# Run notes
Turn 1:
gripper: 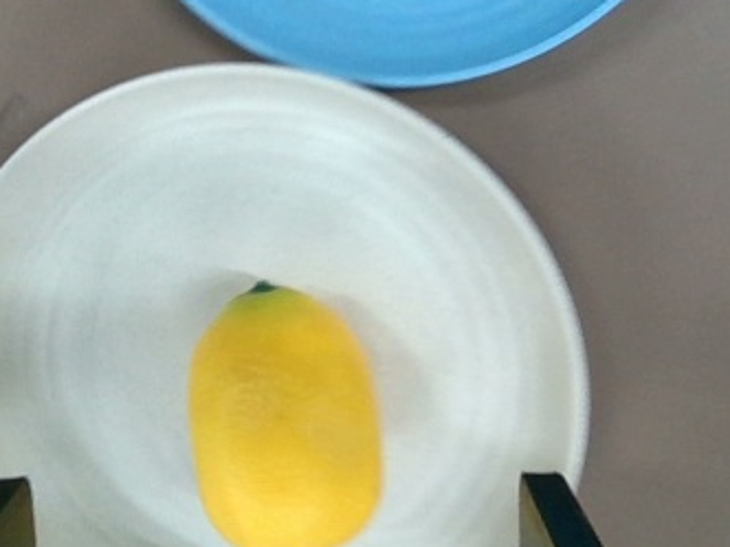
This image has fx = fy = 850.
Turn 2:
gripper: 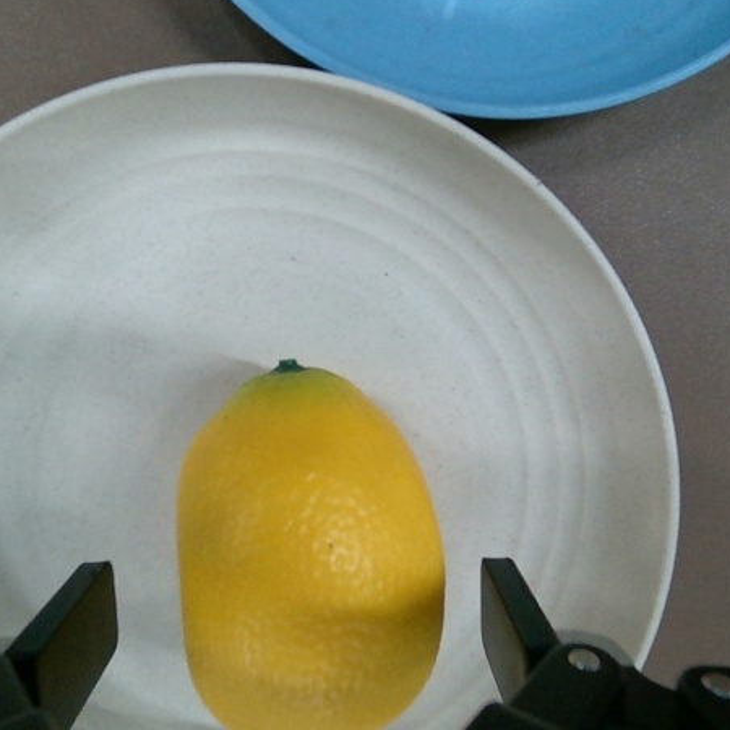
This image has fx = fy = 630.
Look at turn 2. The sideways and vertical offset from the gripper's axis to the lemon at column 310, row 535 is 0.4 cm to the right and 2.4 cm up.
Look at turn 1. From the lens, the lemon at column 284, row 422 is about 25.2 cm away.
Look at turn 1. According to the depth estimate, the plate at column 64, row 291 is 31.1 cm from the camera.
